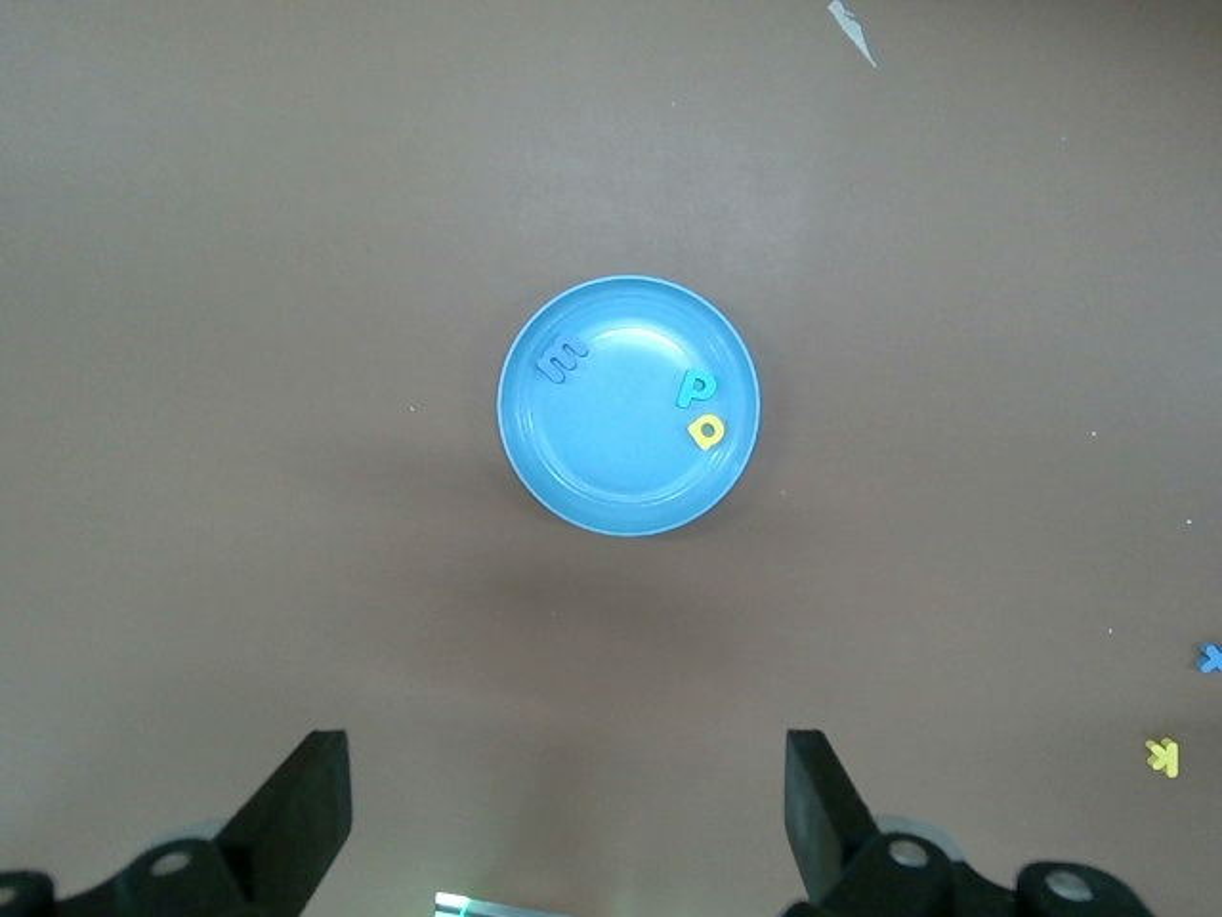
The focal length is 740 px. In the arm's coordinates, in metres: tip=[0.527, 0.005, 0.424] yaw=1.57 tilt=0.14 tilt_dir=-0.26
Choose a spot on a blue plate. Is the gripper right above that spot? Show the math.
Blue plate: pixel (631, 386)
Going straight down, the gripper lands at: (623, 425)
Gap right in the image ~ 0.007 m
Gap up in the image ~ 0.029 m
Image right, in the arm's axes = (cos(yaw), sin(yaw)) = (cos(1.57), sin(1.57)) = (0.001, 1.000)
Image up, in the arm's axes = (-sin(yaw), cos(yaw)) = (-1.000, 0.001)
Move = gap right * image right + gap up * image up = 0.007 * (0.001, 1.000) + 0.029 * (-1.000, 0.001) = (-0.029, 0.007) m
Goal = tip + move = (0.527, 0.005) + (-0.029, 0.007) = (0.498, 0.012) m
Length of the move = sqrt((-0.029)**2 + 0.007**2) = 0.030 m
Lined up (within 0.02 m)? 0.030 >= 0.02, so no
